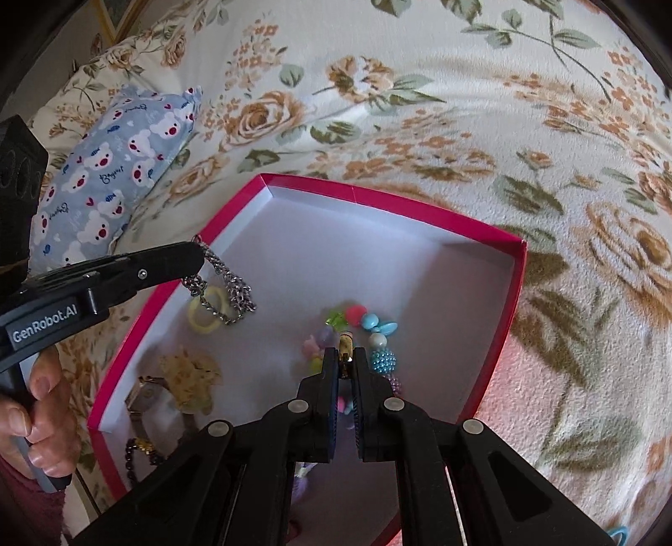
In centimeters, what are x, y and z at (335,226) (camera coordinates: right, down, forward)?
(-0.4, -4.4, 18.3)

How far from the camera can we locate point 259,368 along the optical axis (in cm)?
14.1

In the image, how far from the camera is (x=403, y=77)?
10.50 inches

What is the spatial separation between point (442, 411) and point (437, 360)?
0.084 ft

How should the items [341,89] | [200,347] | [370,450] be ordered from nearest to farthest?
[370,450]
[200,347]
[341,89]

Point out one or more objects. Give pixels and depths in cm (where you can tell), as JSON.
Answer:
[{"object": "blue bear-print pillow", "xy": [113, 167]}, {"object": "red box", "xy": [378, 195], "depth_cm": 15.8}, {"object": "watch", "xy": [142, 398], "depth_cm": 13.1}, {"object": "blue hair tie", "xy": [621, 535]}, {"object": "yellow ring", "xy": [205, 316]}, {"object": "dark bead bracelet", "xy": [134, 458]}]

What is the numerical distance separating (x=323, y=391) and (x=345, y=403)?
0.105 feet

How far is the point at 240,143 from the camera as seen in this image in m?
0.370

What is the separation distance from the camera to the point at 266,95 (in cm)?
33.6

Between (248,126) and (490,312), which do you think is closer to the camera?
(490,312)

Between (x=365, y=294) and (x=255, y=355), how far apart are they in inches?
2.95

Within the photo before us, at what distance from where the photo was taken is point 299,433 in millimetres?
71

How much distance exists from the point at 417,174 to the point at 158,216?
40.7cm

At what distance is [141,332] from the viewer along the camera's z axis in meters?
0.159

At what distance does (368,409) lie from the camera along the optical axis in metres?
0.079

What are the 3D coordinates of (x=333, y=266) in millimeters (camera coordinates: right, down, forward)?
(-5, -14, 165)

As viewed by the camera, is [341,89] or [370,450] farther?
[341,89]

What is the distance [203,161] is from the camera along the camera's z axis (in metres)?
0.401
